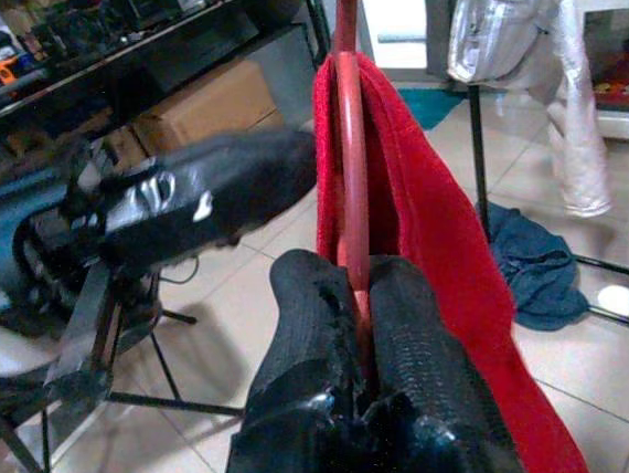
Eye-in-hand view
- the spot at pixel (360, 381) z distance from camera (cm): 6.3
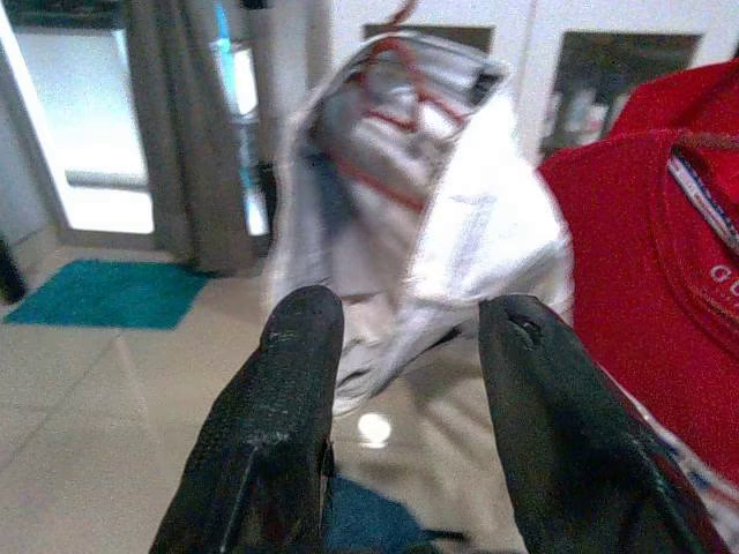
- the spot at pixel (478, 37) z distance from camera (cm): 86.8
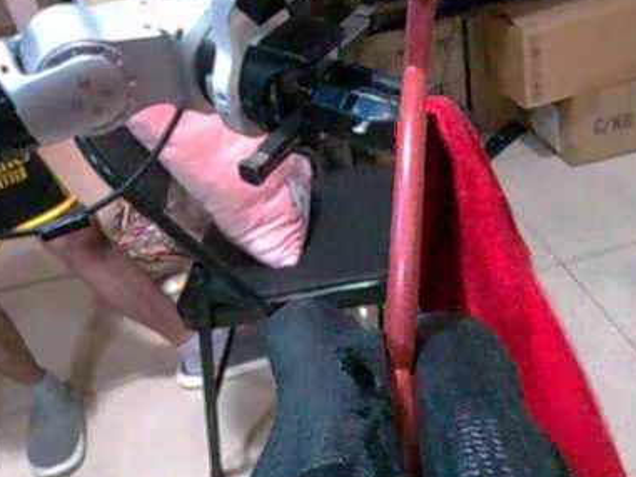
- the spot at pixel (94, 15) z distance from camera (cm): 35.9
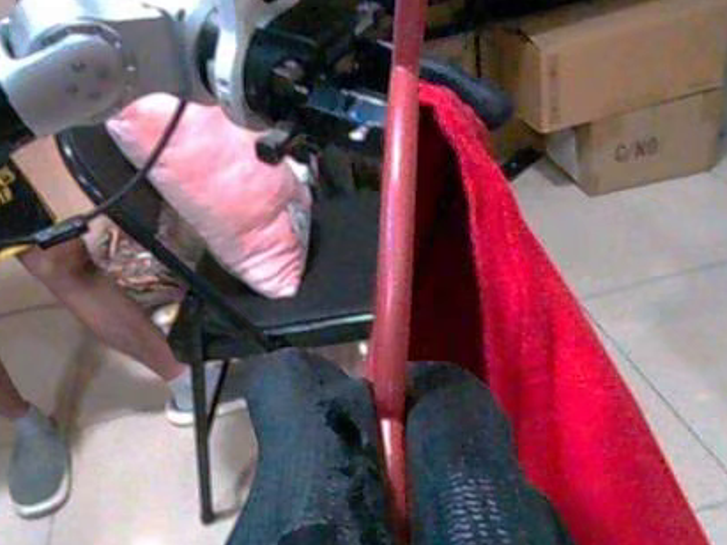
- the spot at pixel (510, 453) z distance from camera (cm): 7.2
